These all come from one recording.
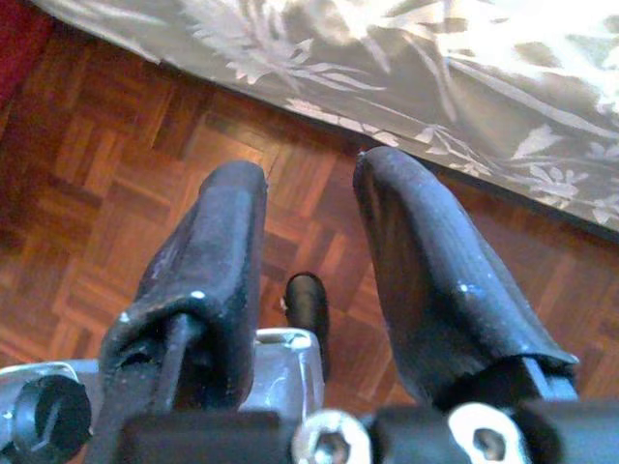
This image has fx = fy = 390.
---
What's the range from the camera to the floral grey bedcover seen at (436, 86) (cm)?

31.5

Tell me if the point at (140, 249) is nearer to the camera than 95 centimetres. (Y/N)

Y

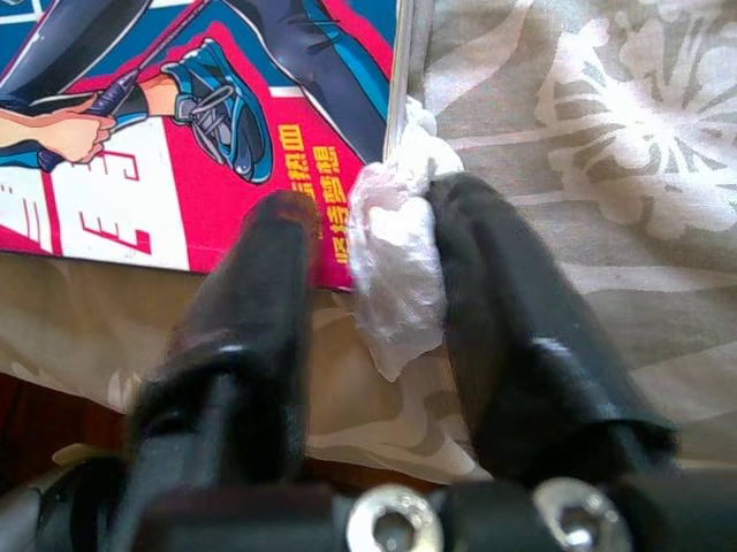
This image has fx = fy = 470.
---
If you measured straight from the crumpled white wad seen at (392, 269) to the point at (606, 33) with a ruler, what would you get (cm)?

6.9

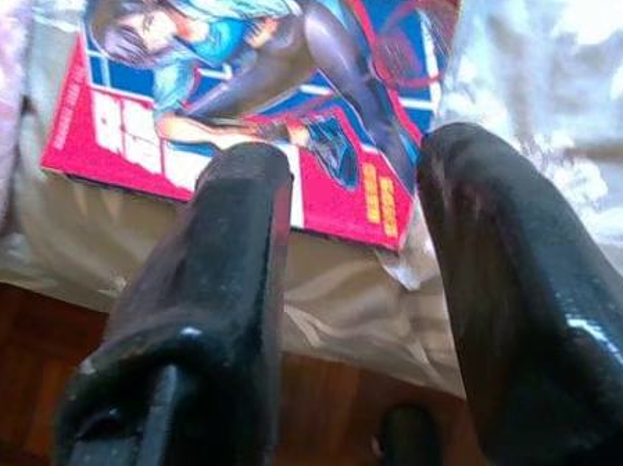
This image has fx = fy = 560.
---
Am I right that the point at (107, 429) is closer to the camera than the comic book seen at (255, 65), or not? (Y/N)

Y

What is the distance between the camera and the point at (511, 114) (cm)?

28.1

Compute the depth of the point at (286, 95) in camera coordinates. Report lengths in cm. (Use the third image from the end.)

46.8

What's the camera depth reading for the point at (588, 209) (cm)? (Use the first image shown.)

46.3

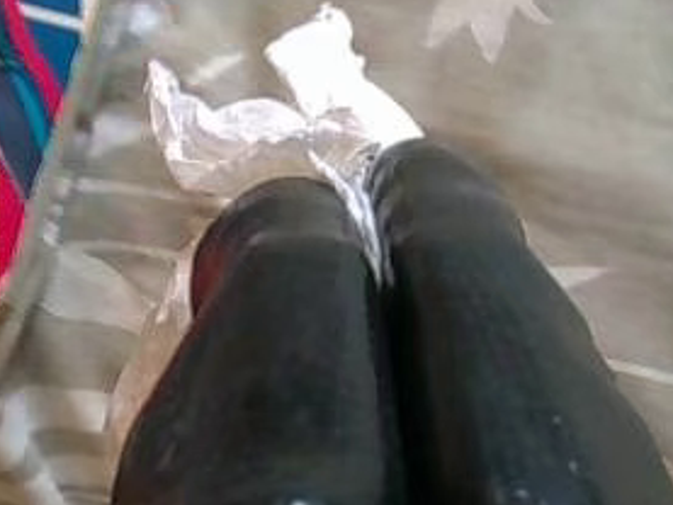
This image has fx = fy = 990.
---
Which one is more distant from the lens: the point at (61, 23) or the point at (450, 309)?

point at (61, 23)

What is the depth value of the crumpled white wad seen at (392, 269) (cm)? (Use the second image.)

9.7

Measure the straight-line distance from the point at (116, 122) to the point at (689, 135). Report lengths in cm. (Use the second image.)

13.9

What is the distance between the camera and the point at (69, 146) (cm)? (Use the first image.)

76.7

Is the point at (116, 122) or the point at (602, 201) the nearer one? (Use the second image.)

point at (602, 201)

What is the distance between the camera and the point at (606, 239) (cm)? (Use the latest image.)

26.7

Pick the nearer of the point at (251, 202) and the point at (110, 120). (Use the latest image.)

point at (251, 202)

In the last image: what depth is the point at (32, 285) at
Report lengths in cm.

24.8

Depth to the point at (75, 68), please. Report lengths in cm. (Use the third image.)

33.0

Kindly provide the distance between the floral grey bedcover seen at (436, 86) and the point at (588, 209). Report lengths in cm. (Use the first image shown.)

29.0

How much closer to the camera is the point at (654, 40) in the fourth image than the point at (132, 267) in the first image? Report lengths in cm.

47.6

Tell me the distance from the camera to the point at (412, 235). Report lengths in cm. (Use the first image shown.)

6.7

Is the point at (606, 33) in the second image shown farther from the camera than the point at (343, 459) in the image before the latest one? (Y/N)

N

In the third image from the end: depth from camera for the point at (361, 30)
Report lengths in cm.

10.1

